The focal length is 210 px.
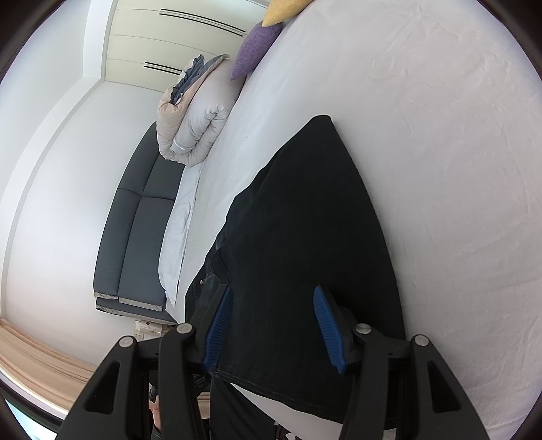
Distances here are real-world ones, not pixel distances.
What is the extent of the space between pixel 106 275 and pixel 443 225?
6.303ft

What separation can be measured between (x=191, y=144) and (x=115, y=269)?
3.881 feet

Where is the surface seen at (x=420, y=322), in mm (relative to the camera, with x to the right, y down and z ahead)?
(78, 46, 82)

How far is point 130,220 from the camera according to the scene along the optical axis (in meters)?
1.588

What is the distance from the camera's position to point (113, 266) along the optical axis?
136.4 cm

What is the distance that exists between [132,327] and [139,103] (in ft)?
9.690

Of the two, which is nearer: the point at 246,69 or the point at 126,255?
the point at 246,69

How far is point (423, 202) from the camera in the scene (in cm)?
9.5

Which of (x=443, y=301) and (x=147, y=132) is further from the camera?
(x=147, y=132)

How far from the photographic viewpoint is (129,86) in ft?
6.967

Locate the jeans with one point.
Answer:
(305, 244)

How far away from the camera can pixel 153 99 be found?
2288 mm

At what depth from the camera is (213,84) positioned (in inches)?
37.60

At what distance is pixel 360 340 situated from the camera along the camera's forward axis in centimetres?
7.0

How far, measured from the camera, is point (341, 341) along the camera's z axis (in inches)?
2.80

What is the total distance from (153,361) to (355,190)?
0.488 feet

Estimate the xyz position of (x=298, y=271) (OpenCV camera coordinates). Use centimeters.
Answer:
(2.1, 2.8, 16.4)

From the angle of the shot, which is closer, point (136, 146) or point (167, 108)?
point (167, 108)
